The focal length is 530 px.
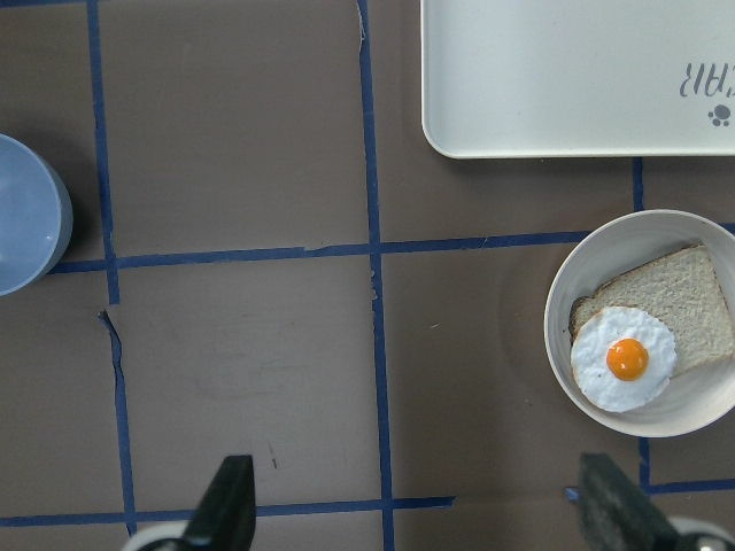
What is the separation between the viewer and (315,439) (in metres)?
0.495

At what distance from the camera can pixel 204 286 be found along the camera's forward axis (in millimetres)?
488

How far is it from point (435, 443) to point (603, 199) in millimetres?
272

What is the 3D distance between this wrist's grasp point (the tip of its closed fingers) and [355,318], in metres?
0.331

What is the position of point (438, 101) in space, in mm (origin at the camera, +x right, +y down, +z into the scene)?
(61, -158, 478)

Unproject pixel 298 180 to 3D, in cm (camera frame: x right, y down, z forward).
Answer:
(-6.6, -8.8, 48.4)

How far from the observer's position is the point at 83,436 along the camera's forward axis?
0.495m

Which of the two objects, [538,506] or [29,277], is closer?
[29,277]

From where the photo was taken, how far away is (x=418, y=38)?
1.564 ft

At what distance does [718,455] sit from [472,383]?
0.241 metres

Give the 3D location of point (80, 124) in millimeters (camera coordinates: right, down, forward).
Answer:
(-262, -139, 481)

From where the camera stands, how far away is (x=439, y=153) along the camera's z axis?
1.581ft

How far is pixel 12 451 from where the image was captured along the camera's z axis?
1.627 feet

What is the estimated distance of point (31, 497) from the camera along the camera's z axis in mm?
498

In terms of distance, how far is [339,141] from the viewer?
0.482m

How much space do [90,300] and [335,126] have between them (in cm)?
27.6

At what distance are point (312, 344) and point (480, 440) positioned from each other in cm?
17.9

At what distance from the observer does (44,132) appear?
482mm

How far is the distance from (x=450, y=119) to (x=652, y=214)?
0.192m

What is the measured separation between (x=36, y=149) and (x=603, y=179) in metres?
0.516

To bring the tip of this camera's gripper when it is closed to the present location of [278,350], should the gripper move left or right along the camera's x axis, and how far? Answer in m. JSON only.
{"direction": "left", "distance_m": 0.097}

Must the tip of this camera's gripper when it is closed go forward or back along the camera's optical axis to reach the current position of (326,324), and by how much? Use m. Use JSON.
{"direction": "forward", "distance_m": 0.330}

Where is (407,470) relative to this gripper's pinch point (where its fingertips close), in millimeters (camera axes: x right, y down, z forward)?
(22, 122, 336)
